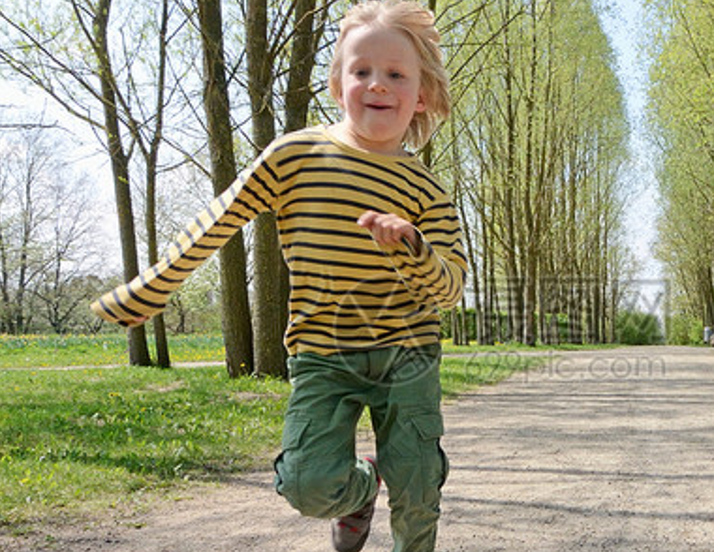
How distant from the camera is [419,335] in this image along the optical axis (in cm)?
268

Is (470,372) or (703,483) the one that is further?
(470,372)

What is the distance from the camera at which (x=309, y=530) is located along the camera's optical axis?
379 cm

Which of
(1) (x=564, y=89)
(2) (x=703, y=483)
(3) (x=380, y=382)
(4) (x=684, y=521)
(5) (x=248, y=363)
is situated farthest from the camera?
(1) (x=564, y=89)

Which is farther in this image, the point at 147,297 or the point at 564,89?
the point at 564,89

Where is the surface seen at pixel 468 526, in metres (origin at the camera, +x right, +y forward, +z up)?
(0.53, 3.70, -1.19)

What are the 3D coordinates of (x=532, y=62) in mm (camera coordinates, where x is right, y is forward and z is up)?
(5346, 24124, 6367)

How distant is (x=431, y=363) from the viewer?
107 inches

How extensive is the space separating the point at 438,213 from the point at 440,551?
1.52m

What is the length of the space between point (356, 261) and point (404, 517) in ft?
2.73

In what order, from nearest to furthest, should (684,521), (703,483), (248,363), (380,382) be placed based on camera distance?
(380,382) < (684,521) < (703,483) < (248,363)

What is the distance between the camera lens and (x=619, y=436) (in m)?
6.19

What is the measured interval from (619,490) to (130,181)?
13546mm

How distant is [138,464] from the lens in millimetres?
5504

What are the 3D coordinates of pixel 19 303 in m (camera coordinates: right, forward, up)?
(-20.43, 54.99, -1.93)

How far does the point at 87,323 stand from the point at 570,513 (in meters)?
55.0

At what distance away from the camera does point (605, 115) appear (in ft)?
99.1

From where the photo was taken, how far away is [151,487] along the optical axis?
497cm

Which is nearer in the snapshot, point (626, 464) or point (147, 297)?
point (147, 297)

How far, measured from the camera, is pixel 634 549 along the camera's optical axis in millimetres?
3182

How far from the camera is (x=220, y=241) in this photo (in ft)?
8.65

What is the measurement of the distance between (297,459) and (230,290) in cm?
905

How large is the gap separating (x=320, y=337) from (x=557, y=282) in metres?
29.8
